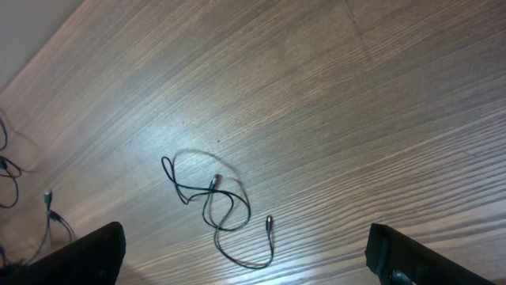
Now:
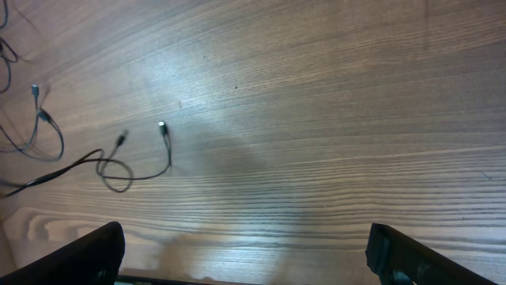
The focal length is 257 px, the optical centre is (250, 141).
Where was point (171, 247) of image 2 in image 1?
out of view
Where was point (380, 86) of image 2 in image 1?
[344, 103]
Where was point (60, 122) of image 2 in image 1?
[69, 218]
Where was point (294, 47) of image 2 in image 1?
[258, 92]
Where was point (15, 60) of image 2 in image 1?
[19, 174]
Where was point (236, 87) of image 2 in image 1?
[219, 141]
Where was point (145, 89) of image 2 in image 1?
[139, 166]
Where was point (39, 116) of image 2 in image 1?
[50, 218]
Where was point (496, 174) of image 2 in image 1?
[477, 150]
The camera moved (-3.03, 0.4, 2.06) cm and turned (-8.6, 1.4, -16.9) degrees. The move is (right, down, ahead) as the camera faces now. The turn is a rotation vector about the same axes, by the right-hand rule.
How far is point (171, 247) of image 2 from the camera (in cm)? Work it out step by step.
Same point in image 1: out of view, so can't triangulate
Estimated depth ≈ 52.9 cm
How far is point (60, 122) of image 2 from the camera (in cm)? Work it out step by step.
Same point in image 1: (69, 218)
Lens distortion: small
Corrected for the turn = (69, 218) rotated by (8.6, -1.4, 16.9) degrees = (54, 123)
Disparity in x = 54 − 60 = -6 px, too small to triangulate
Estimated depth ≈ 58.2 cm
